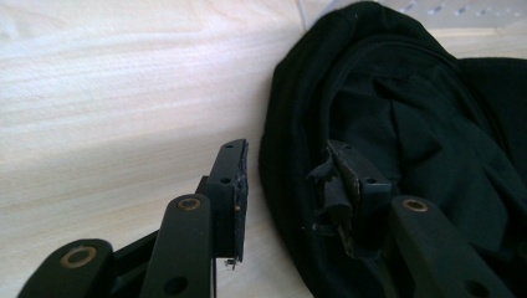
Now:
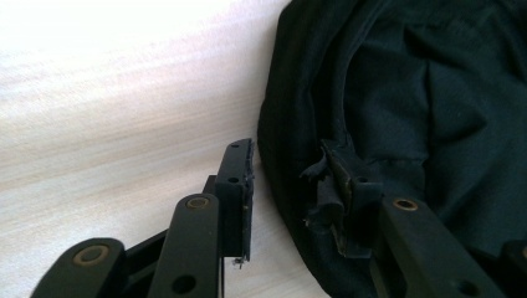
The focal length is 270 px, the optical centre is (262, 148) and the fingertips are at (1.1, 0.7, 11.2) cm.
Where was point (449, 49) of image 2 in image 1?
[411, 95]
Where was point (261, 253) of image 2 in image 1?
[254, 267]
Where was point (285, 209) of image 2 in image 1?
[283, 221]
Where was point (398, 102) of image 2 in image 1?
[372, 132]
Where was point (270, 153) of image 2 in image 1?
[271, 172]
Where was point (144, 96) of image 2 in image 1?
[163, 130]
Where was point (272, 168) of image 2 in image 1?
[273, 184]
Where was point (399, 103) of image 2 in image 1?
[373, 133]
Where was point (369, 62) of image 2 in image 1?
[347, 102]
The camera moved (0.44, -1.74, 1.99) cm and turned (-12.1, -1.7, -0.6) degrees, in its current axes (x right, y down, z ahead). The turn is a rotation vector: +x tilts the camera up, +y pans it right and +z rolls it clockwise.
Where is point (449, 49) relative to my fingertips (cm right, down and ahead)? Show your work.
Match in image 1: (411, 95)
Lens distortion: small, but the point shifts too little to triangulate reliably
Depth ≈ 19.3 cm
Right of the camera ≈ 13.5 cm
Down from the camera ≈ -7.2 cm
Offset = (right, down, depth) − fingertips = (13.5, -7.2, 19.3) − (1.1, 0.7, 11.2) = (12.4, -7.9, 8.1) cm
Between the fingers? no
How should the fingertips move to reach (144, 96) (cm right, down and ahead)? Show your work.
Match in image 1: (163, 130)
Lens distortion: small
With the camera's turn undone = (163, 130) rotated by (12.1, 1.7, 0.6) degrees = (169, 70)
Disparity in y = 70 − 96 = -26 px
Pixels from centre = 70 − 148 = -78 px
Depth = (focal length × move down − pixels from centre × move ahead) ÷ disparity = (270 × (-1.74) − (-78) × 1.99) ÷ (-26) = (-469.8 − (-155.22)) ÷ (-26) = -314.58 ÷ (-26) = 12.1 cm
Right of the camera = (x − centre x) × depth ÷ focal length = (144 − 262) × 12.1 ÷ 270 = -5.3 cm
Down from the camera = (y − centre y) × depth ÷ focal length = (96 − 148) × 12.1 ÷ 270 = -2.3 cm
Offset = (right, down, depth) − fingertips = (-5.3, -2.3, 12.1) − (1.1, 0.7, 11.2) = (-6.4, -3.0, 0.9) cm
Between the fingers? no
